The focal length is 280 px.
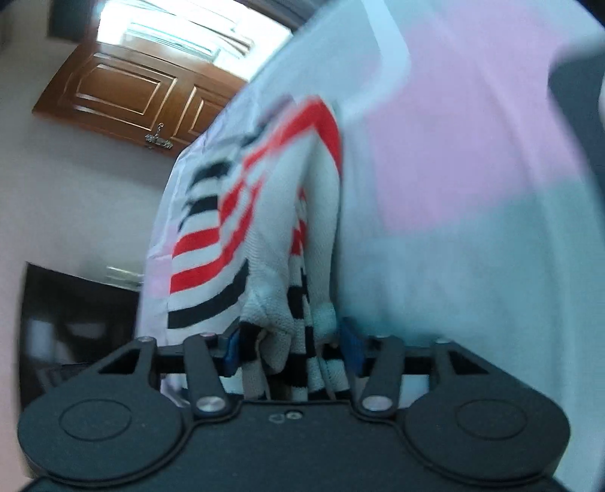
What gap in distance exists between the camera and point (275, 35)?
242.6 centimetres

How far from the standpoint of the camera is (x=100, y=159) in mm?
1345

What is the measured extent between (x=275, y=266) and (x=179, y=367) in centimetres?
7.7

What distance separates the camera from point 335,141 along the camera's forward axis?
0.620 feet

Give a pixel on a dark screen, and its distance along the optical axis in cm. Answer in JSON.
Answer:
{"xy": [76, 314], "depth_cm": 103.0}

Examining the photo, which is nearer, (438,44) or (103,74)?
(438,44)

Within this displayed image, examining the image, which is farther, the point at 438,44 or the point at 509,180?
the point at 438,44

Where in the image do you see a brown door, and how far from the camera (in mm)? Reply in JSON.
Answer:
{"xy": [124, 91], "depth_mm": 1343}

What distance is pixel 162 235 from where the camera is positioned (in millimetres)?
581

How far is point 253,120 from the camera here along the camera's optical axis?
343mm

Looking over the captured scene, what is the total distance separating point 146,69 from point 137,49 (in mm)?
264

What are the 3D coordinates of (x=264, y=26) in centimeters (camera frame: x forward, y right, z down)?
(232.9, -38.3, -261.3)

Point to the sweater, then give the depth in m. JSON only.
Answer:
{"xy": [273, 227], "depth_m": 0.155}

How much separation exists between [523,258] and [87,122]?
1975mm

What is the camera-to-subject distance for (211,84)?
1743mm

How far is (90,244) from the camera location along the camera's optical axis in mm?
1299

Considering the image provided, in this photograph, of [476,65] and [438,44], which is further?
[438,44]

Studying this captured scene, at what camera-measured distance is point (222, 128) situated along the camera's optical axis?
46.1 cm

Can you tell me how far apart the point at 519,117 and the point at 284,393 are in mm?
181

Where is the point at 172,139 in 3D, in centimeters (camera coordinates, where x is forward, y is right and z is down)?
(156.2, -81.1, -77.0)
